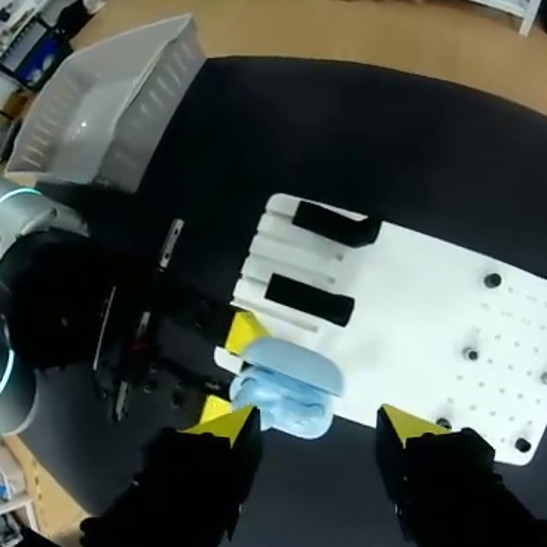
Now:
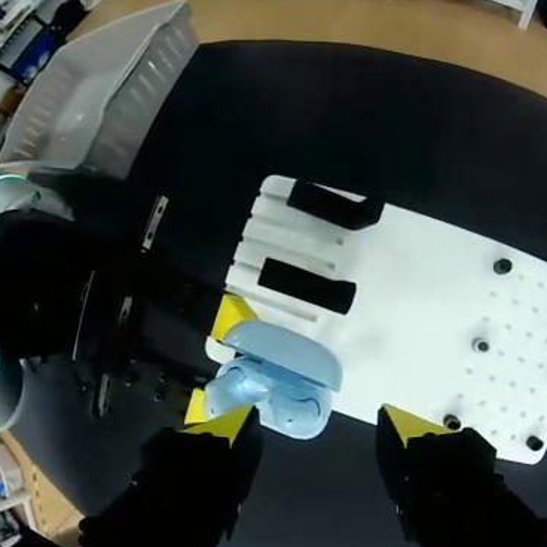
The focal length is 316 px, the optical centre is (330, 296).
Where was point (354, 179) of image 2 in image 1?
[354, 196]
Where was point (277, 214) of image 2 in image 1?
[282, 232]
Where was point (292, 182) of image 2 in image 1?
[296, 201]
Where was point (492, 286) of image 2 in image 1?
[483, 298]
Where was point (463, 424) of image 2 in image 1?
[456, 426]
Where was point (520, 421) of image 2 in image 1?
[509, 425]
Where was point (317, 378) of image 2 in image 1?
[320, 385]
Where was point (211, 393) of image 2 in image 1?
[226, 398]
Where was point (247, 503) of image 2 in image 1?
[248, 502]
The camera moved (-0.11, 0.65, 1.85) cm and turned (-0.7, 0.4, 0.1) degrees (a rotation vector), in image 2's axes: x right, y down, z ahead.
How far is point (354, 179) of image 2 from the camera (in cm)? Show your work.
Match in image 1: (354, 196)
Lens distortion: too large to triangulate
Depth: about 24.1 cm
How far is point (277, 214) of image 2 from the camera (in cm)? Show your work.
Match in image 1: (282, 232)
Lens distortion: small
Without the rotation = (282, 232) rotated by (0.7, -0.4, -0.1) degrees = (279, 228)
Disparity in y = 228 - 214 = 14 px
Pixels from centre = 228 - 296 = -68 px
Depth = (focal length * move down - pixels from centre * move ahead) / disparity = (316 * 0.65 - (-68) * 1.85) / 14 = (205.4 - (-125.8)) / 14 = 331.2 / 14 = 23.7 cm
